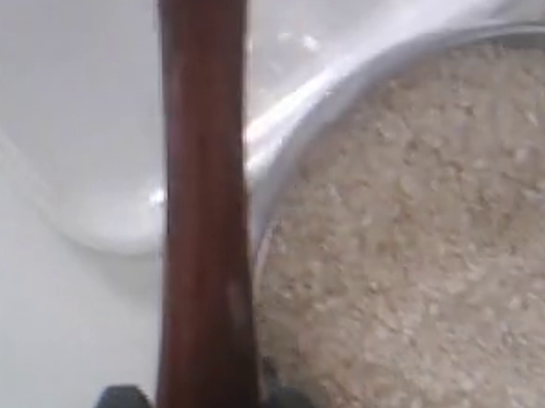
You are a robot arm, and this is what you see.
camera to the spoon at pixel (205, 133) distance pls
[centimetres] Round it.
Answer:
10 cm.
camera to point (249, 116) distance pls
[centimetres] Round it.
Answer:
27 cm.
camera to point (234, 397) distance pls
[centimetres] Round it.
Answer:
10 cm.
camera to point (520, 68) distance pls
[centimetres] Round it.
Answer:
24 cm.
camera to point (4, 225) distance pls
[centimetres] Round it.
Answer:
26 cm.
